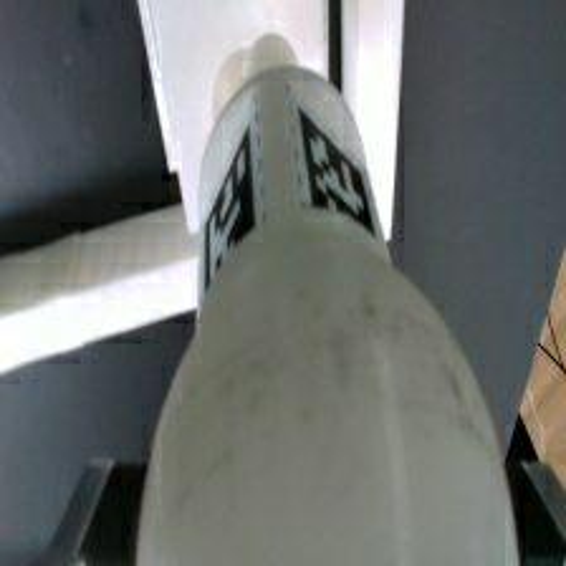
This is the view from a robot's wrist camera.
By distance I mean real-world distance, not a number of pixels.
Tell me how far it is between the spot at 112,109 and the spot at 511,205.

About 24.9 cm.

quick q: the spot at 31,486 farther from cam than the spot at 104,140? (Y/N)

Y.

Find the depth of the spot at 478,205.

The camera is 26.4 cm from the spot at 478,205.

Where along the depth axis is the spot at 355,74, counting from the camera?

I'd say 18.0 cm.

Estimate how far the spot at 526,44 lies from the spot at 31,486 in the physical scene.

36.8 cm or so.

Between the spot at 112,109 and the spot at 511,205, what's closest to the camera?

The spot at 112,109 is in front.

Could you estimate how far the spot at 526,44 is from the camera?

Depth: 22.6 cm.

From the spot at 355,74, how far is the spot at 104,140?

Around 12.8 cm.

